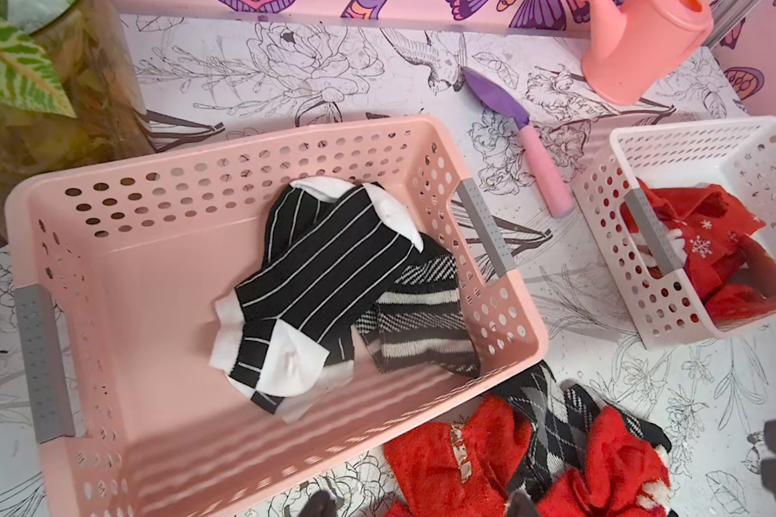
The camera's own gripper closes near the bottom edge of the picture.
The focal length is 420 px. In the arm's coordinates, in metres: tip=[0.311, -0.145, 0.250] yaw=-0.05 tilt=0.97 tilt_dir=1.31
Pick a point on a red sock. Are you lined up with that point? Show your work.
Red sock: at (447, 473)
Spot straight below the gripper: (325, 507)
Gap right in the picture ≈ 0.072 m
Gap up in the picture ≈ 0.019 m
Picture right, in the arm's axes = (cos(yaw), sin(yaw)) = (cos(-0.05), sin(-0.05)) = (0.999, -0.050)
Picture up, in the arm's axes = (-sin(yaw), cos(yaw)) = (0.050, 0.999)
Move = gap right × picture right + gap up × picture up = 0.072 × (0.999, -0.050) + 0.019 × (0.050, 0.999) = (0.073, 0.015) m
New position = tip + move = (0.311, -0.145) + (0.073, 0.015) = (0.384, -0.130) m
Distance to move = √(0.073² + 0.015²) = 0.075 m
Lined up (within 0.02 m)? 0.075 ≥ 0.02, so no
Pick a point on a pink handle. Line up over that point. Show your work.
Pink handle: at (525, 134)
Spot straight below the gripper: (325, 507)
Gap right in the picture ≈ 0.181 m
Gap up in the picture ≈ 0.344 m
Picture right, in the arm's axes = (cos(yaw), sin(yaw)) = (cos(-0.05), sin(-0.05)) = (0.999, -0.050)
Picture up, in the arm's axes = (-sin(yaw), cos(yaw)) = (0.050, 0.999)
Move = gap right × picture right + gap up × picture up = 0.181 × (0.999, -0.050) + 0.344 × (0.050, 0.999) = (0.198, 0.335) m
New position = tip + move = (0.311, -0.145) + (0.198, 0.335) = (0.509, 0.190) m
Distance to move = √(0.198² + 0.335²) = 0.389 m
Lined up before moving (within 0.02 m)? 0.389 ≥ 0.02, so no
